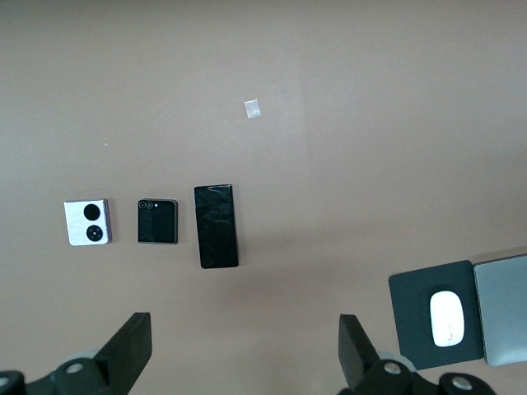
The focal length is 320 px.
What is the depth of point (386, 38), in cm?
56.1
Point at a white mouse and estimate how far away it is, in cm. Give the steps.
Location: (447, 317)
Edges: (431, 320), (462, 317)
Size in pixels = √((462 - 431)² + (320 - 317)²) = 31 px
True size ≈ 6.0 cm
Depth = focal length · true size / size in pixels = 320 · 6.0 / 31 = 61.9 cm
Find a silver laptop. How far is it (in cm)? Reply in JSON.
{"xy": [500, 279], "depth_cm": 60.4}
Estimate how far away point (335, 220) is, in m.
0.602
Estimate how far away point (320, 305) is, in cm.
62.1
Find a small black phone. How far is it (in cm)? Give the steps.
Location: (158, 213)
Edges: (157, 199), (157, 243)
Size in pixels = 243 - 199 = 44 px
True size ≈ 8.2 cm
Depth = focal length · true size / size in pixels = 320 · 8.2 / 44 = 59.6 cm
